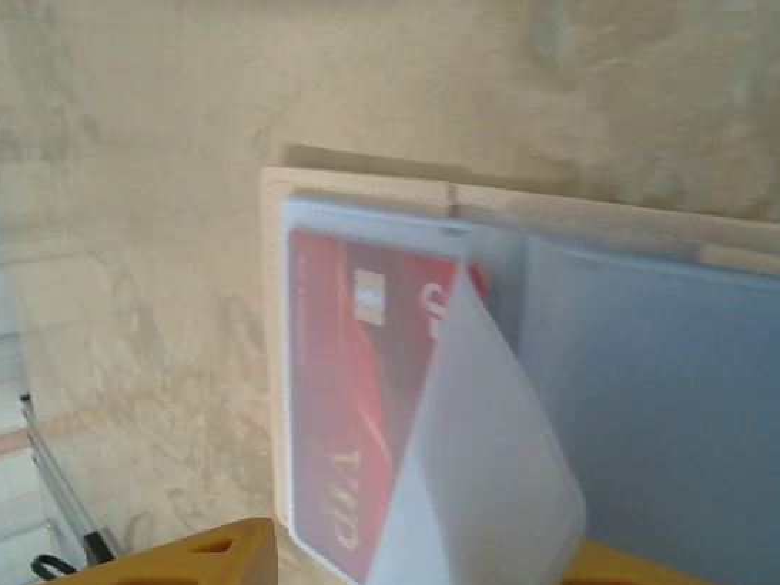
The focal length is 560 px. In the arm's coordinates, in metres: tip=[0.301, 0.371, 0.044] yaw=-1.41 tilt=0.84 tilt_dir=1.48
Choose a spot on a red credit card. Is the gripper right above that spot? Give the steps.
Red credit card: at (367, 303)
Where the gripper would land: (414, 522)
Gap right in the image ~ -0.029 m
Gap up in the image ~ 0.032 m
Image right, in the arm's axes = (cos(yaw), sin(yaw)) = (cos(-1.41), sin(-1.41)) = (0.160, -0.987)
Image up, in the arm's axes = (-sin(yaw), cos(yaw)) = (0.987, 0.160)
Move = gap right * image right + gap up * image up = -0.029 * (0.160, -0.987) + 0.032 * (0.987, 0.160) = (0.027, 0.034) m
New position = tip + move = (0.301, 0.371) + (0.027, 0.034) = (0.328, 0.405) m
Length of the move = sqrt(0.027**2 + 0.034**2) = 0.043 m
Lined up (within 0.02 m)? 0.043 >= 0.02, so no
